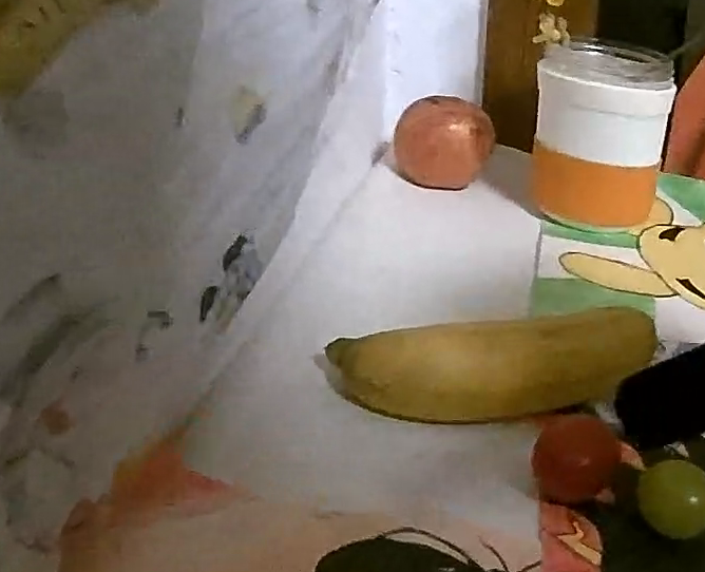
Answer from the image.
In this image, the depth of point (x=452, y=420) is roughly 28 cm.
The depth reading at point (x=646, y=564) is 22 cm.
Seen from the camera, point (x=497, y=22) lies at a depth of 53 cm.
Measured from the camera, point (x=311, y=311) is 36 cm away.
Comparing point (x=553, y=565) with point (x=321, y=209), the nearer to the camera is point (x=553, y=565).
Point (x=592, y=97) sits 43 cm from the camera.
